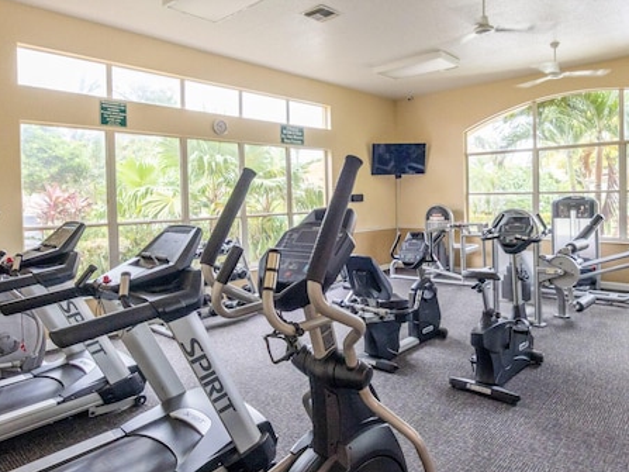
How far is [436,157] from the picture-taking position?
7.66 m

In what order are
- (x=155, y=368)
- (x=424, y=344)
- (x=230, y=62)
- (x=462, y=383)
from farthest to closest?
1. (x=230, y=62)
2. (x=424, y=344)
3. (x=462, y=383)
4. (x=155, y=368)

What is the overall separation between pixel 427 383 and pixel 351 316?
224 cm

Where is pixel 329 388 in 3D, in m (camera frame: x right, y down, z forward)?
(0.05, 0.47, 1.41)

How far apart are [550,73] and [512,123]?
197 centimetres

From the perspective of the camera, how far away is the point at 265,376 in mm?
3536

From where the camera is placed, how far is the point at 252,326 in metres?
5.01

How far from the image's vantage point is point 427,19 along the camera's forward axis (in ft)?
14.1

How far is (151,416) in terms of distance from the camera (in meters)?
2.57

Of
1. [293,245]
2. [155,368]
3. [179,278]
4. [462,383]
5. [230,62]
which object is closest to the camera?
[293,245]

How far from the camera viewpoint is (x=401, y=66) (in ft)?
18.4

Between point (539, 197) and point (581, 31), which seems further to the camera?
point (539, 197)

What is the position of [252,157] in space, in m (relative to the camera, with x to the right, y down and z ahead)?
(-0.82, -1.07, 6.12)

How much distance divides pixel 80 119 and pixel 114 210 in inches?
37.9

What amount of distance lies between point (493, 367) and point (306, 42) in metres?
4.00

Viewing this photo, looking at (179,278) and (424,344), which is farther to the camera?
(424,344)

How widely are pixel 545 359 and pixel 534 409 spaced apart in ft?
2.96

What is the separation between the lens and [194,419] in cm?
245

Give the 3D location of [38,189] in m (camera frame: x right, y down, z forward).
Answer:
(-2.61, -0.45, 4.54)

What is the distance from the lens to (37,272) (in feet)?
9.72

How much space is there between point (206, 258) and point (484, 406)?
2154 millimetres

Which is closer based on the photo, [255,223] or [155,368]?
[155,368]

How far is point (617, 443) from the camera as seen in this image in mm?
2329
